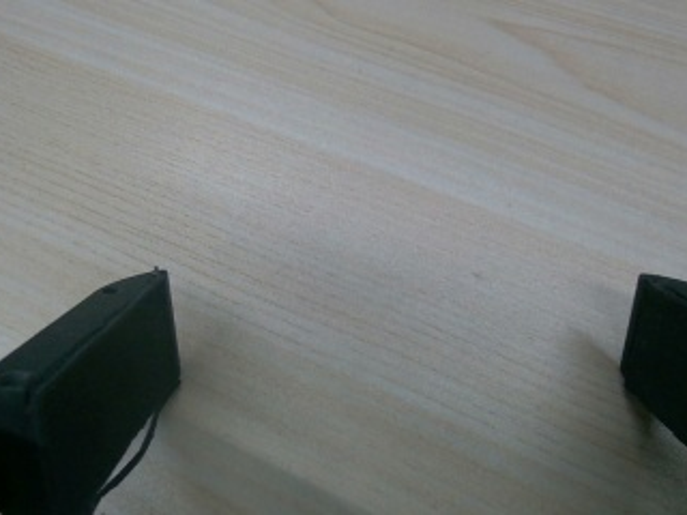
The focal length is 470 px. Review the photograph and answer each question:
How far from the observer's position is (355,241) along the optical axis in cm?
11.4

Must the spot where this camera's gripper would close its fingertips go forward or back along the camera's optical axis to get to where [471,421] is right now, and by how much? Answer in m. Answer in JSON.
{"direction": "back", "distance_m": 0.018}

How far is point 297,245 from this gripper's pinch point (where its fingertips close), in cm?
2.5

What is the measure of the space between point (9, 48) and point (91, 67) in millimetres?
29

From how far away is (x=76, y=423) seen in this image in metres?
0.06

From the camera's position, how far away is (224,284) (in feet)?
0.36

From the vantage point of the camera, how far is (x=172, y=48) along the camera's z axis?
14.6 cm

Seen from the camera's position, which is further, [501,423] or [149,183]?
[149,183]

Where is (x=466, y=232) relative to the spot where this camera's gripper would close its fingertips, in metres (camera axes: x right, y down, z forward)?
(0.018, -0.013, 0.002)

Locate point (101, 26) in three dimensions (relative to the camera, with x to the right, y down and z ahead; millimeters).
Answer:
(-78, -74, 152)

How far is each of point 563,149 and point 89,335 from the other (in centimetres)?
12.0

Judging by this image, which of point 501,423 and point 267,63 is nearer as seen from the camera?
point 501,423

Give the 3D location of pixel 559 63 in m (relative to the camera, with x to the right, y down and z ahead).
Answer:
(0.066, -0.060, 0.141)

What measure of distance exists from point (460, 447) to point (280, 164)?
0.266 feet

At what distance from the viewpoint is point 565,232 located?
114mm

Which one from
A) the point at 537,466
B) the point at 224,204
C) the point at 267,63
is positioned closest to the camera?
the point at 537,466

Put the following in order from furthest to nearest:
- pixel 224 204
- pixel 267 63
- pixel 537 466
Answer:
1. pixel 267 63
2. pixel 224 204
3. pixel 537 466

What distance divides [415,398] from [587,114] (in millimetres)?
96

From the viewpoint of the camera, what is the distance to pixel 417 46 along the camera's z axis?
0.14 m

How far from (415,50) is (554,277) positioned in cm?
8.2

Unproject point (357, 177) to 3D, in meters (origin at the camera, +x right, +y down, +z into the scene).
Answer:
(0.004, -0.021, 0.122)

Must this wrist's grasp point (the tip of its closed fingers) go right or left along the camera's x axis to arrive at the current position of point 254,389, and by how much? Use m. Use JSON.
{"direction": "left", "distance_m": 0.031}

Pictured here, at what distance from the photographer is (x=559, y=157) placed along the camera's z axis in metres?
0.12

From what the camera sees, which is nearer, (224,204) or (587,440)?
(587,440)

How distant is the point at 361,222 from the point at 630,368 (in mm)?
67

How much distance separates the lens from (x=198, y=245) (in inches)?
4.48

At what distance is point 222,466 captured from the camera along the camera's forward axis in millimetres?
92
